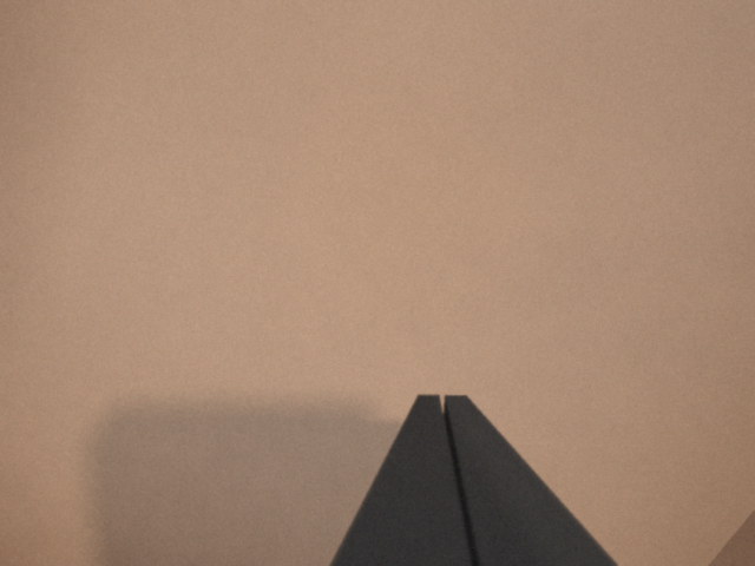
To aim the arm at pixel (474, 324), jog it 1.1 cm right and 0.4 cm up.
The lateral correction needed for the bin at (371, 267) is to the left.
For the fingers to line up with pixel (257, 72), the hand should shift 3.6 cm left.
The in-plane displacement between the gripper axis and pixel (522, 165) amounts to 1.8 cm right and 4.1 cm up.
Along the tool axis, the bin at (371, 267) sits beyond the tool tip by 3.3 cm.
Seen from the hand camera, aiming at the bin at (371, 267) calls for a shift up.
